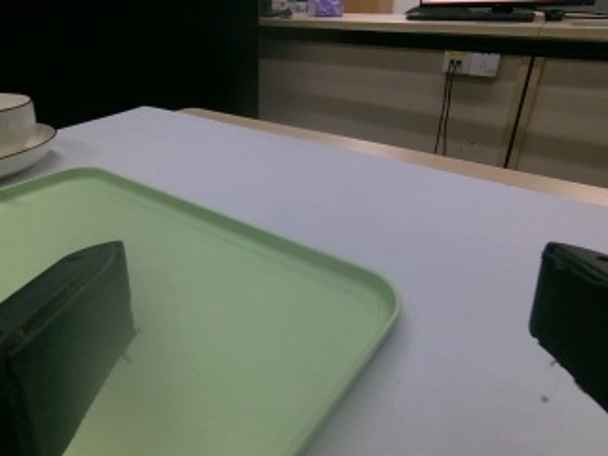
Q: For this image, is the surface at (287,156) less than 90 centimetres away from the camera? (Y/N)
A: Y
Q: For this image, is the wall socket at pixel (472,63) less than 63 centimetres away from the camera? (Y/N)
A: N
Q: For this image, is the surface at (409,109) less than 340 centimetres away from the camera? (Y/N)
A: Y
